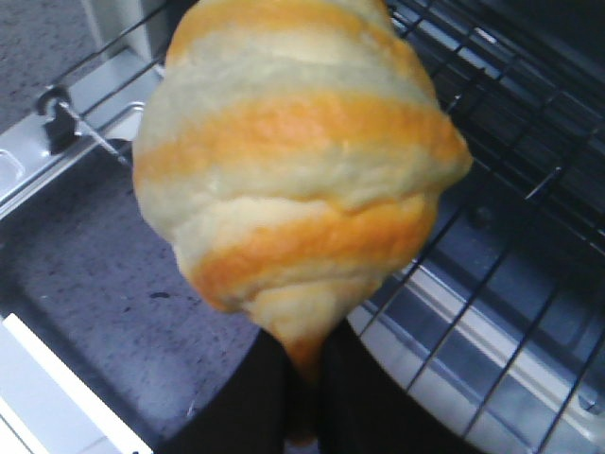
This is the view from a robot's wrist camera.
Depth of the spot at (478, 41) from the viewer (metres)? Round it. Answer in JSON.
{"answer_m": 0.28}
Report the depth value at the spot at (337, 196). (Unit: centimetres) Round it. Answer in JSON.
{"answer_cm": 10}
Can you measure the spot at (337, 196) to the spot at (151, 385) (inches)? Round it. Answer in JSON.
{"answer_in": 6}
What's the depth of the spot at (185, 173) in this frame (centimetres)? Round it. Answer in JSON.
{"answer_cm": 10}
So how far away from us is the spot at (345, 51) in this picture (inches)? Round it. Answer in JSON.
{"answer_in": 4}
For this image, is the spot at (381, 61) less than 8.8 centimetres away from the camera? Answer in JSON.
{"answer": false}
